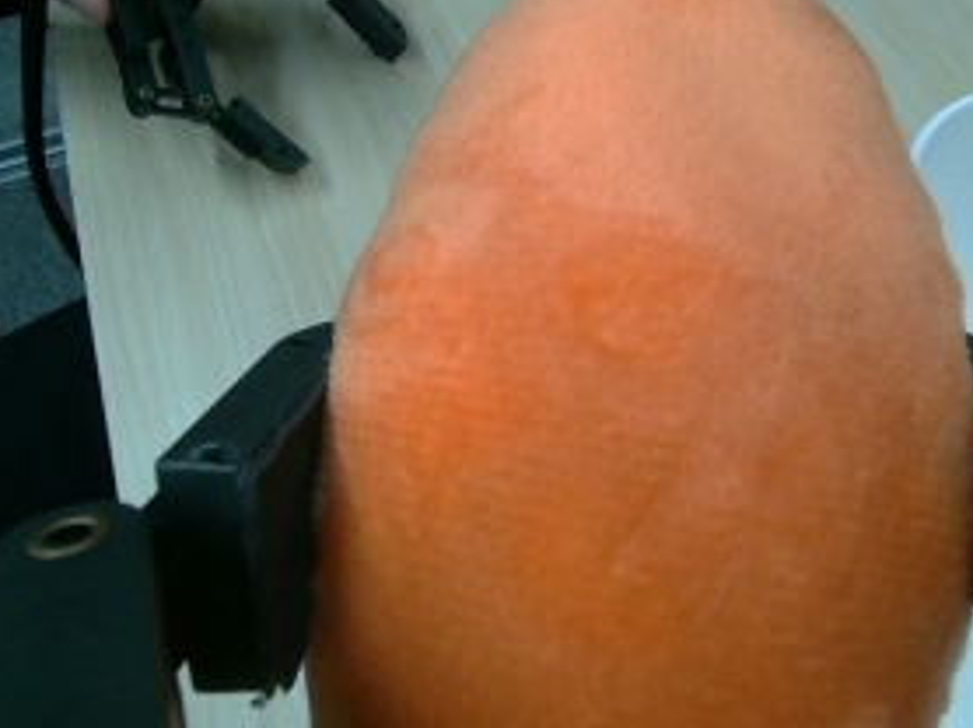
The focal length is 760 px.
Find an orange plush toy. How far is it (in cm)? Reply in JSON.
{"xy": [649, 491], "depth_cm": 6.0}
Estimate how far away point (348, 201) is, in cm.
35.2
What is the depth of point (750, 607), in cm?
6.0
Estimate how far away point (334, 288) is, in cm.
33.2
